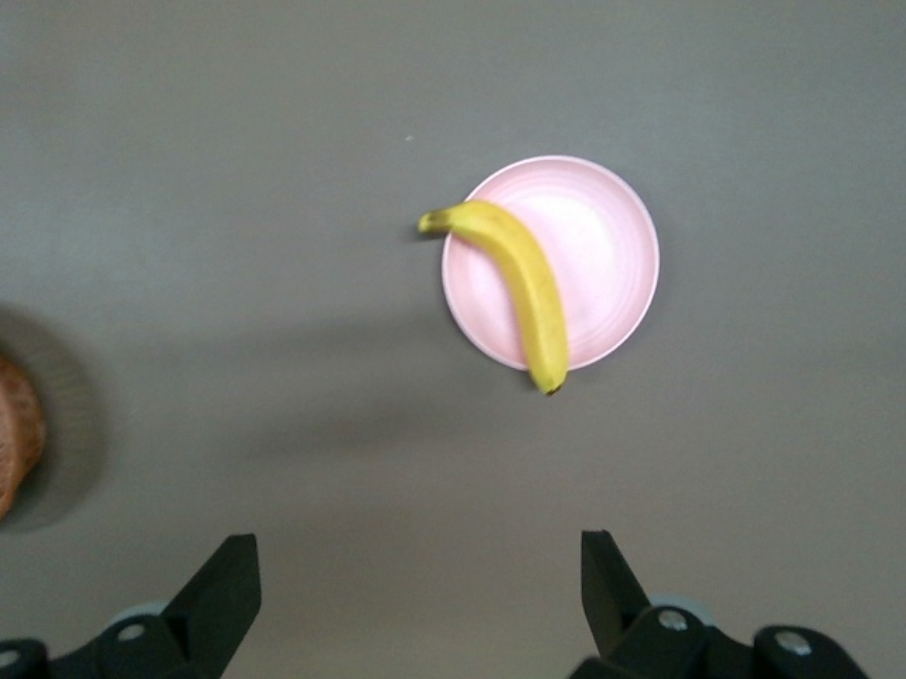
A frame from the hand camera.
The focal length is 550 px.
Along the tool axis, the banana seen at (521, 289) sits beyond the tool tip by 344 mm.
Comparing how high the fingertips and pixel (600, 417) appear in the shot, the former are lower.
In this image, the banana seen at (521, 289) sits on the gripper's right.
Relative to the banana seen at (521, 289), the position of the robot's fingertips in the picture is lower.
